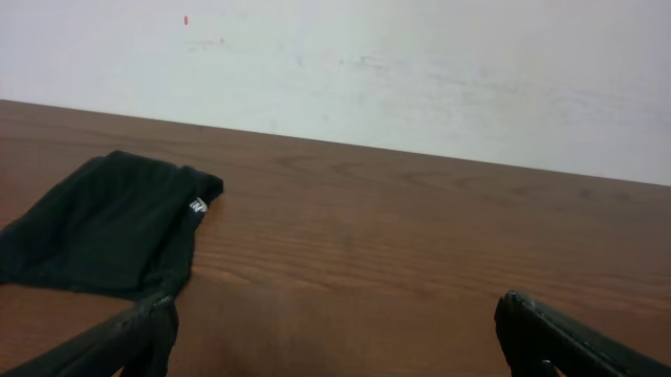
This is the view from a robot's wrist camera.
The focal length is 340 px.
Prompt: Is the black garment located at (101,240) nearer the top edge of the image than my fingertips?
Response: Yes.

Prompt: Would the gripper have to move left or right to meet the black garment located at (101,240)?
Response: The lateral correction needed for the black garment located at (101,240) is to the left.

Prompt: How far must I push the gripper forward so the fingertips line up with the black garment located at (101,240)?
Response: Looking down the gripper's axis, the fingertips are behind the black garment located at (101,240) by 17.6 cm.

